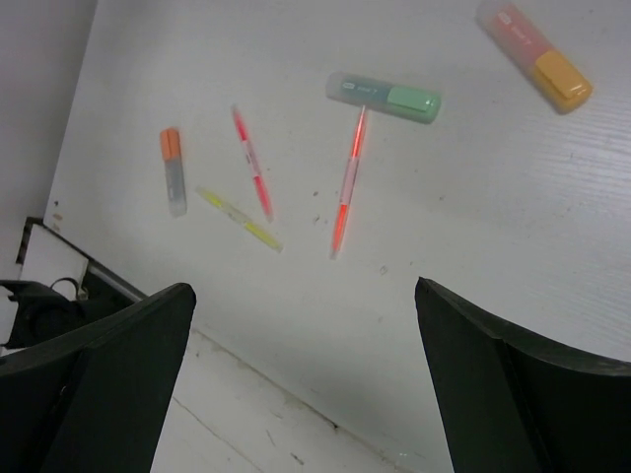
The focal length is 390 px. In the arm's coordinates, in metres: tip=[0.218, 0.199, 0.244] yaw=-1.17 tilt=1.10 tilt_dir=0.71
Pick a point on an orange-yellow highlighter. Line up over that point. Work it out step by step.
Orange-yellow highlighter: pixel (559, 81)
Where the gripper would land: (443, 291)
Error right in the picture ≈ 0.100 m
Error up in the picture ≈ 0.154 m
Picture right, in the arm's axes = (cos(yaw), sin(yaw)) = (cos(-1.17), sin(-1.17)) = (0.390, -0.921)
Picture up, in the arm's axes = (-sin(yaw), cos(yaw)) = (0.921, 0.390)
Move = error right * picture right + error up * picture up = 0.100 * (0.390, -0.921) + 0.154 * (0.921, 0.390) = (0.181, -0.032) m
New position = tip + move = (0.218, 0.199) + (0.181, -0.032) = (0.399, 0.167) m
Length of the move = sqrt(0.181^2 + (-0.032)^2) = 0.184 m
Lined up to begin with (within 0.02 m)? 0.184 >= 0.02, so no
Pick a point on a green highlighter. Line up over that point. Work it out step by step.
Green highlighter: pixel (406, 102)
Where the gripper would land: (443, 291)
Error right in the picture ≈ -0.018 m
Error up in the picture ≈ 0.168 m
Picture right, in the arm's axes = (cos(yaw), sin(yaw)) = (cos(-1.17), sin(-1.17)) = (0.390, -0.921)
Picture up, in the arm's axes = (-sin(yaw), cos(yaw)) = (0.921, 0.390)
Move = error right * picture right + error up * picture up = -0.018 * (0.390, -0.921) + 0.168 * (0.921, 0.390) = (0.148, 0.082) m
New position = tip + move = (0.218, 0.199) + (0.148, 0.082) = (0.366, 0.281) m
Length of the move = sqrt(0.148^2 + 0.082^2) = 0.169 m
Lined up to begin with (within 0.02 m)? 0.169 >= 0.02, so no
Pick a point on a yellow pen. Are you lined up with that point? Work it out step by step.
Yellow pen: pixel (211, 197)
Where the gripper would land: (443, 291)
Error right in the picture ≈ -0.272 m
Error up in the picture ≈ 0.117 m
Picture right, in the arm's axes = (cos(yaw), sin(yaw)) = (cos(-1.17), sin(-1.17)) = (0.390, -0.921)
Picture up, in the arm's axes = (-sin(yaw), cos(yaw)) = (0.921, 0.390)
Move = error right * picture right + error up * picture up = -0.272 * (0.390, -0.921) + 0.117 * (0.921, 0.390) = (0.002, 0.296) m
New position = tip + move = (0.218, 0.199) + (0.002, 0.296) = (0.220, 0.495) m
Length of the move = sqrt(0.002^2 + 0.296^2) = 0.296 m
Lined up (within 0.02 m)? 0.296 >= 0.02, so no
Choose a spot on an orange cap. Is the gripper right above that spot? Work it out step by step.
Orange cap: pixel (170, 137)
Where the gripper would land: (443, 291)
Error right in the picture ≈ -0.335 m
Error up in the picture ≈ 0.204 m
Picture right, in the arm's axes = (cos(yaw), sin(yaw)) = (cos(-1.17), sin(-1.17)) = (0.390, -0.921)
Picture up, in the arm's axes = (-sin(yaw), cos(yaw)) = (0.921, 0.390)
Move = error right * picture right + error up * picture up = -0.335 * (0.390, -0.921) + 0.204 * (0.921, 0.390) = (0.057, 0.388) m
New position = tip + move = (0.218, 0.199) + (0.057, 0.388) = (0.275, 0.587) m
Length of the move = sqrt(0.057^2 + 0.388^2) = 0.392 m
Lined up (within 0.02 m)? 0.392 >= 0.02, so no
